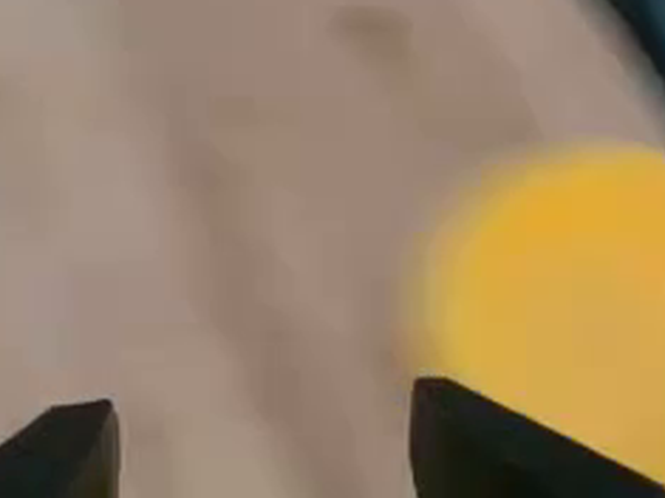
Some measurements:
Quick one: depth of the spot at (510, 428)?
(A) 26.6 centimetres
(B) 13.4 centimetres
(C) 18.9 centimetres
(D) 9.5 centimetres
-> (D)
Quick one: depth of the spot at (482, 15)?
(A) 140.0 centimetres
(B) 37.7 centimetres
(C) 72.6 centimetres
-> (B)
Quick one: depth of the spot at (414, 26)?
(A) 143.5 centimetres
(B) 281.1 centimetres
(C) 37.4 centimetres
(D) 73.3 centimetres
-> (C)
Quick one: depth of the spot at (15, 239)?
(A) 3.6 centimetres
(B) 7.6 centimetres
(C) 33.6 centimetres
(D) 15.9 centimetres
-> (C)
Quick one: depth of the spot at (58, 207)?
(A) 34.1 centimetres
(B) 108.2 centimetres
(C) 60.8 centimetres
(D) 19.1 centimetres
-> (A)
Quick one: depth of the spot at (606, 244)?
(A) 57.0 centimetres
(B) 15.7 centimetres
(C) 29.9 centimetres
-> (C)
